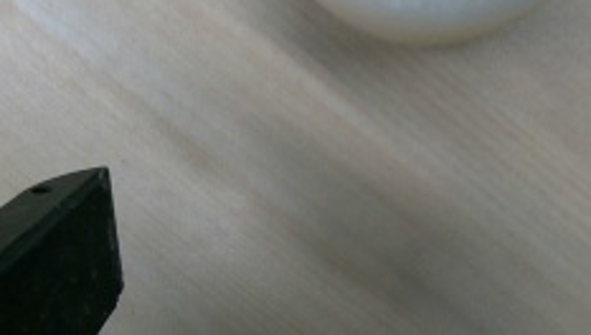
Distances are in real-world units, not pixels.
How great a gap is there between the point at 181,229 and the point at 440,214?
63mm

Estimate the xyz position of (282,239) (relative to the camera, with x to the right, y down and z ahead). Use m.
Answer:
(-0.003, 0.018, 0.137)

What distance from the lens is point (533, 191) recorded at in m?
0.13

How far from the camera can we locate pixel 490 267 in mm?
135

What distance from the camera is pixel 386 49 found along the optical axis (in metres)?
0.12

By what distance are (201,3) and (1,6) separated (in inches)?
1.79

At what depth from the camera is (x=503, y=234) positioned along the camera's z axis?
0.435ft

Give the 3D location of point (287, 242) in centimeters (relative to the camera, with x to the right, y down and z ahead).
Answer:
(-0.2, 1.8, 13.7)

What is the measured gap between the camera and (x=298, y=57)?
0.13m

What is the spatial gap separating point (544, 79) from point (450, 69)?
0.02 m

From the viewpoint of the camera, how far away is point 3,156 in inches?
5.39

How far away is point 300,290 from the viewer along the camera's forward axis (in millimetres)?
140

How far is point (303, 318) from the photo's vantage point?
14.2 cm

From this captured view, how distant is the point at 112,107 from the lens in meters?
0.13

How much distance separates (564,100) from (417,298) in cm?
6.0

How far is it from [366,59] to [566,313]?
0.08 metres

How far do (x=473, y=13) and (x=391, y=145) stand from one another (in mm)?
48

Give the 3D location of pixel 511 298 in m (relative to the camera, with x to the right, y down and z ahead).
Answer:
(0.055, 0.033, 0.137)
